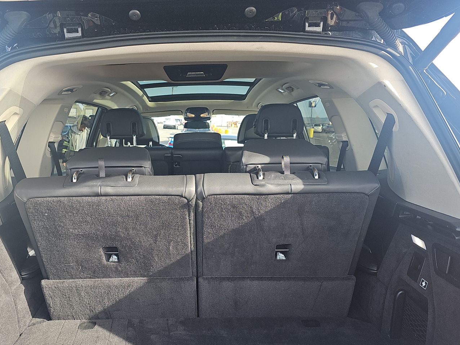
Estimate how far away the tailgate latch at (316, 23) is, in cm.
82.0
